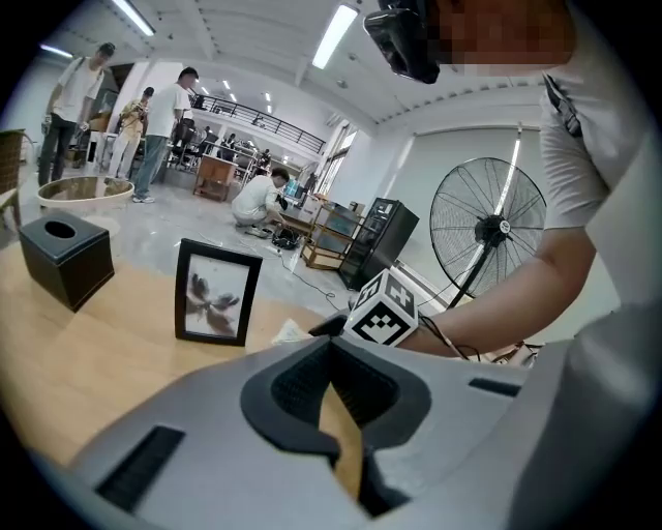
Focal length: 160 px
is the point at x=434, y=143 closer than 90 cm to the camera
No.
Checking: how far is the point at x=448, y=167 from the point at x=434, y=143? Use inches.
Approximately 23.7 in.
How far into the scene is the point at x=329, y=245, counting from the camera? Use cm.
Approximately 226.0 cm.
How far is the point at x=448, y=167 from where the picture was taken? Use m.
Approximately 1.517 m.
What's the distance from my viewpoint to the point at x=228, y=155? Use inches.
Approximately 104.3 in.
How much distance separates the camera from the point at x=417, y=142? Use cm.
Approximately 202.9 cm.
